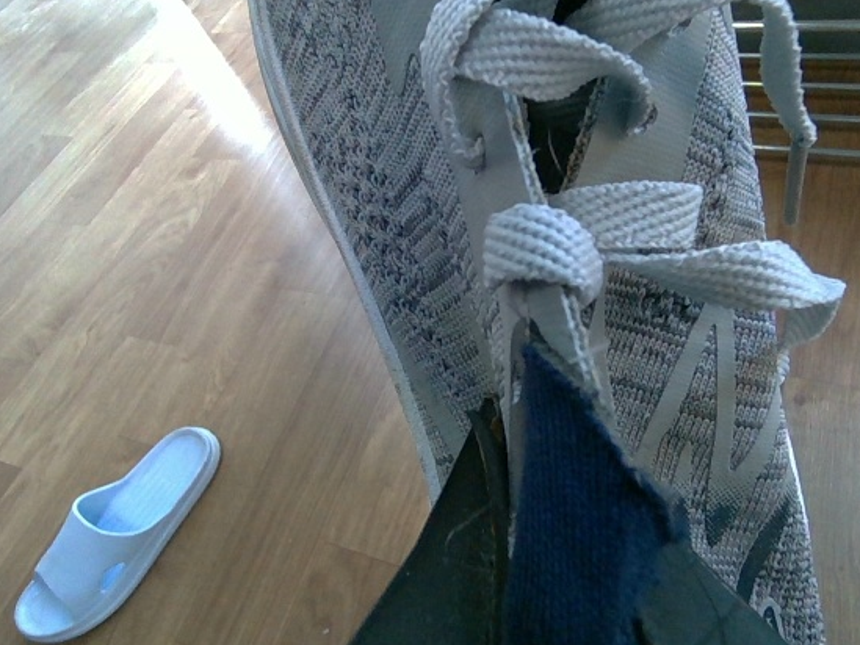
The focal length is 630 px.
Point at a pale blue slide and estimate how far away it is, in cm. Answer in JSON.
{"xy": [115, 533], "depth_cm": 63.1}
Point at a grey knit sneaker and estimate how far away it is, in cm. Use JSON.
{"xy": [375, 179], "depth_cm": 11.2}
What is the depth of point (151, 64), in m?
1.31
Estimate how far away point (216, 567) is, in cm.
61.3
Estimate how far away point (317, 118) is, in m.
0.12
